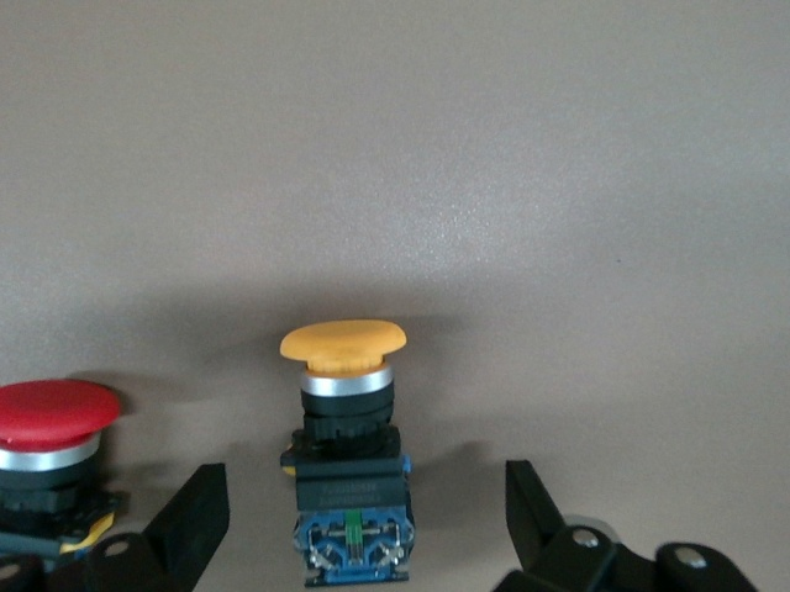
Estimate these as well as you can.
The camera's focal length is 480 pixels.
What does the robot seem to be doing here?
Reaching for push-button switches
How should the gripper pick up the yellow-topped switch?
Close the jaws gently around the sides of its body, without pressing down on the cap.
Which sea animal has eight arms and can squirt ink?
An octopus
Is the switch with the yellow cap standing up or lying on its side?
It is standing upright with its cap on top.
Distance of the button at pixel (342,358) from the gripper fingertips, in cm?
4.3
